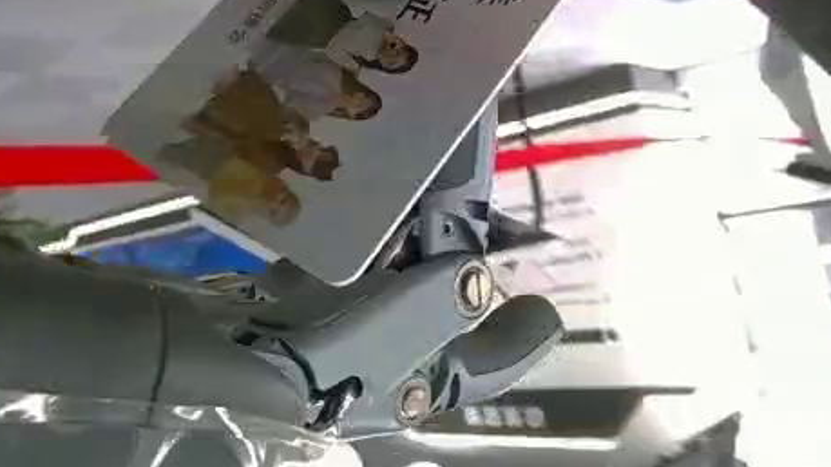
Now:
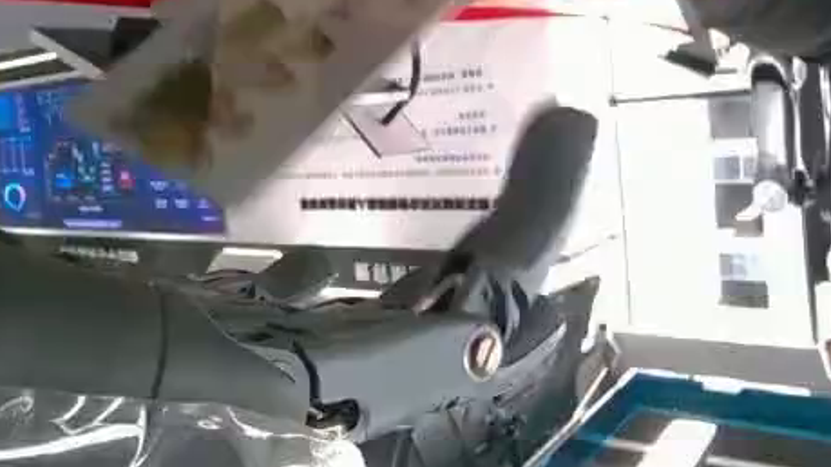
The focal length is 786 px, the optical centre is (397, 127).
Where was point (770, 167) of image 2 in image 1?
out of view
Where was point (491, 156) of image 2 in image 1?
[598, 283]
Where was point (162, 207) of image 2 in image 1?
hidden
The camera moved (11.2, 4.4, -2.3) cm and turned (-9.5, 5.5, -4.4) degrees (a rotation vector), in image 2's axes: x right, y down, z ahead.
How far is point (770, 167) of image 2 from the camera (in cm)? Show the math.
Match in image 1: out of view, so can't triangulate
Depth by eye ~ 172.7 cm
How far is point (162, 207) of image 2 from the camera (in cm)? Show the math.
Match in image 1: hidden, so can't triangulate
Depth by eye ~ 628.8 cm
